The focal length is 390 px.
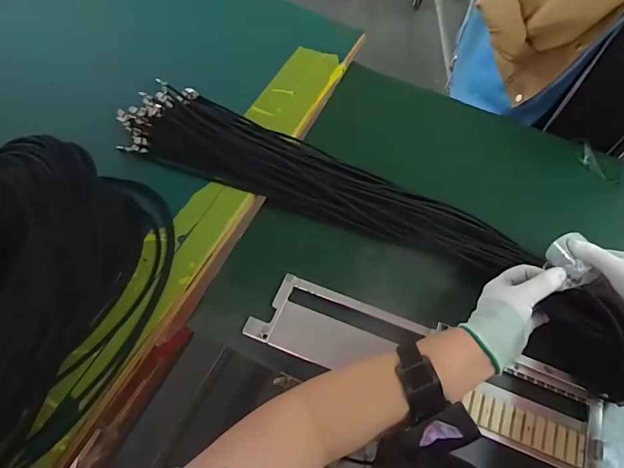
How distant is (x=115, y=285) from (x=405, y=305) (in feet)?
1.16

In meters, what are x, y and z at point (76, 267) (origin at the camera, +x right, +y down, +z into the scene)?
(-0.242, 0.035, 0.429)

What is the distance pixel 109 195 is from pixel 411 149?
1.551 ft

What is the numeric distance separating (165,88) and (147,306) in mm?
324

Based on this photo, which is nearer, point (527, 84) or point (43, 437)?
point (43, 437)

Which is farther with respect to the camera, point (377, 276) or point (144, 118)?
point (144, 118)

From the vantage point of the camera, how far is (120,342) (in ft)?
1.54

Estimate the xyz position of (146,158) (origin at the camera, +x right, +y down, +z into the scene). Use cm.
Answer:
(-22.6, -10.4, 56.3)

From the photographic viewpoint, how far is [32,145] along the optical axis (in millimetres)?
442

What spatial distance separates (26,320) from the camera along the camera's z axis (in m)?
0.42

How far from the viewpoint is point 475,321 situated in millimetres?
410

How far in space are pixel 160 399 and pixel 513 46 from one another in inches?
37.13

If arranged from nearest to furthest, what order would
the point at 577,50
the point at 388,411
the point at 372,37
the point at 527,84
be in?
1. the point at 388,411
2. the point at 577,50
3. the point at 527,84
4. the point at 372,37

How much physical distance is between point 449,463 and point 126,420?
1.981ft

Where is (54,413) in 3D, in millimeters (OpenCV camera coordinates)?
(-270, 190, 440)

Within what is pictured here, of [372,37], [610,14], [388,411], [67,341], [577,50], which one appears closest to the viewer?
[388,411]

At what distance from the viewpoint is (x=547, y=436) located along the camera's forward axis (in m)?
0.42

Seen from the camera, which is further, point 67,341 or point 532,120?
point 532,120

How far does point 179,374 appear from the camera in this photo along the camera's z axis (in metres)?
0.86

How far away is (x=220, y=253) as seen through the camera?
52.2 centimetres

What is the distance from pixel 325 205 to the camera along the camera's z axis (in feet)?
1.77

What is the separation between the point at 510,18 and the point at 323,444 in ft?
2.27

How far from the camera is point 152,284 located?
1.620 feet
